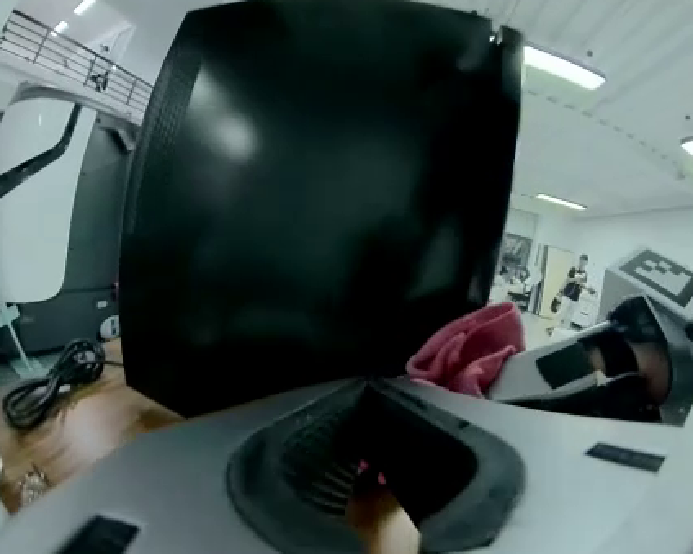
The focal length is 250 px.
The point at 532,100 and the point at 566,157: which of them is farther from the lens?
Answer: My answer is the point at 566,157.
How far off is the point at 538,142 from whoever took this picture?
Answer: The camera is 2.75 m from the point at 538,142.
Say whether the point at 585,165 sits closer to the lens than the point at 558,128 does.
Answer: no
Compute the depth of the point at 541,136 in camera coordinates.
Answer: Somewhere near 2.55 m.
